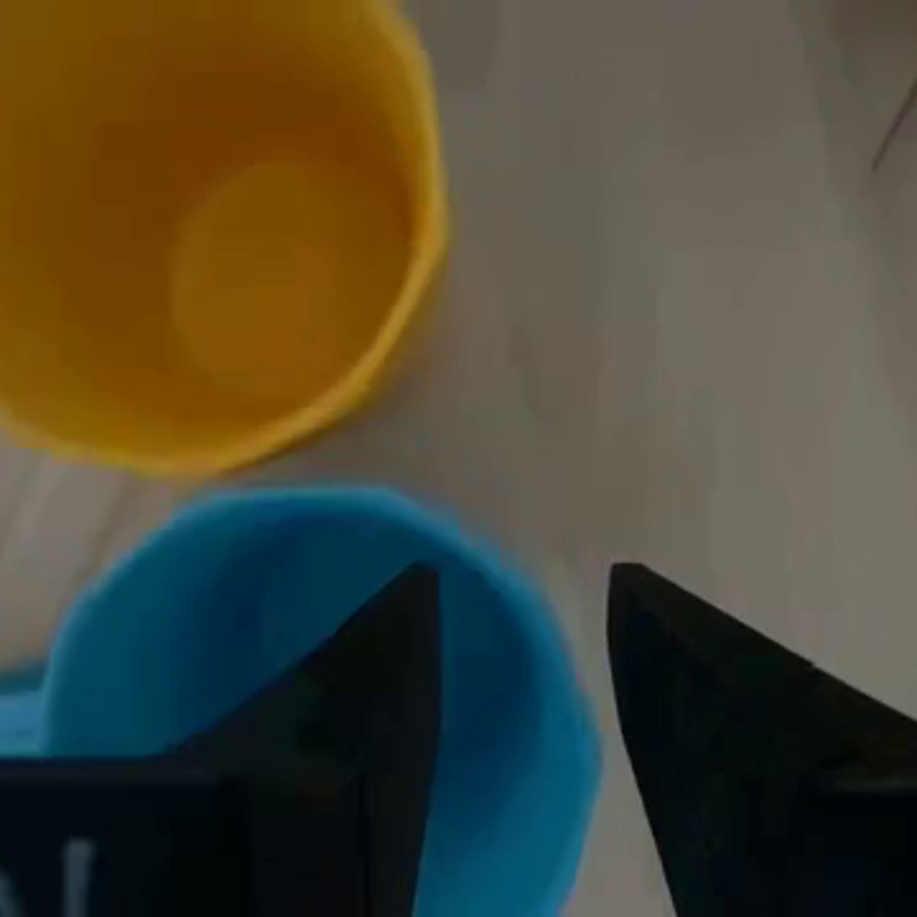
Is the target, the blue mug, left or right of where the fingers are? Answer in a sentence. To bring the tool in line with the blue mug, nudge it left.
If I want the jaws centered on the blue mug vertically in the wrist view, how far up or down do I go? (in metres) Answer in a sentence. In the gripper frame, the vertical correction needed to align with the blue mug is 0.018 meters down.
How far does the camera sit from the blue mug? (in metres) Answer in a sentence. In this image, the depth of the blue mug is roughly 0.126 meters.
